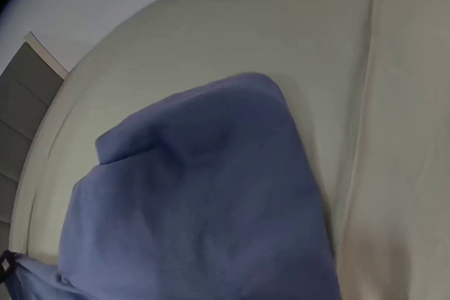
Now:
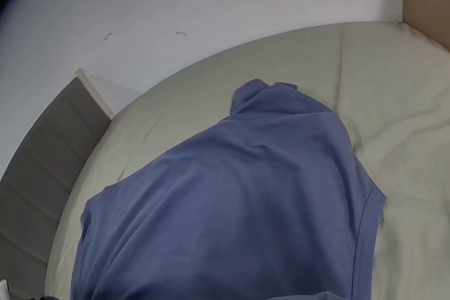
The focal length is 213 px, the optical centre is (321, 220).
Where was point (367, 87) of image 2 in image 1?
[433, 99]
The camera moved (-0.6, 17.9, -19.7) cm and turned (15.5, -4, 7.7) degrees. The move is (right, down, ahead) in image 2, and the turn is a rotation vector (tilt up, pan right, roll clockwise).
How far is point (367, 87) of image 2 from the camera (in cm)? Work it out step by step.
Same point in image 1: (433, 99)
Lens distortion: too large to triangulate
Estimated depth ≈ 33.1 cm
